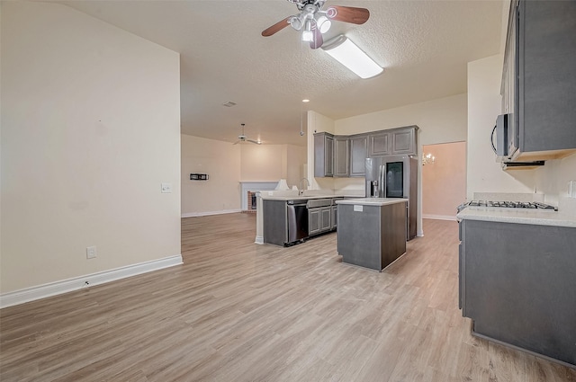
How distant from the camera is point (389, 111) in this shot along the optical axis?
583 centimetres

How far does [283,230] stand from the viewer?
442cm

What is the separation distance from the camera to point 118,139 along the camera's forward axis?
2.89m

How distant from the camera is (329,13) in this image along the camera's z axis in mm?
2035

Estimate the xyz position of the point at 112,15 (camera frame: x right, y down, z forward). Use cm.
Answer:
(-196, -197, 267)

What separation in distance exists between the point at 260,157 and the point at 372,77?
718 cm

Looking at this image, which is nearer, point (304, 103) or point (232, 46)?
point (232, 46)

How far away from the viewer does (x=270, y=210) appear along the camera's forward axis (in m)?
4.61

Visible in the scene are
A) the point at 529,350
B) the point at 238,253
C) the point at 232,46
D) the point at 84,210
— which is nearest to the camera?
the point at 529,350

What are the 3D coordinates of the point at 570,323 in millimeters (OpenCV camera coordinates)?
(1675, 785, 1413)

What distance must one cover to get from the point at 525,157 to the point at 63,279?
4.53 meters

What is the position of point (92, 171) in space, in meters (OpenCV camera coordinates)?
(-2.22, -0.22, 2.70)

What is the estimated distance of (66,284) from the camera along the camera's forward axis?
2.53 meters

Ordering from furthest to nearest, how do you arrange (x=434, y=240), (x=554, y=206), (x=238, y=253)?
(x=434, y=240) > (x=238, y=253) > (x=554, y=206)

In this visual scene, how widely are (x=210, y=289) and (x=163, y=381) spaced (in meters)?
1.23

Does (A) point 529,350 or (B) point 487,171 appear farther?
(B) point 487,171

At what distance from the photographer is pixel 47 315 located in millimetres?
2104

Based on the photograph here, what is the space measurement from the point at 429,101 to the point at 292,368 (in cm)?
578

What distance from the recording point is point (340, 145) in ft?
20.3

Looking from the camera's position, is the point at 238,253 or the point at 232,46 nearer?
the point at 232,46

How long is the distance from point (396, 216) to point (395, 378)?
8.06ft

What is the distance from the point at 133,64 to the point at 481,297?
4323 mm

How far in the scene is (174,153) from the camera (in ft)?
11.1
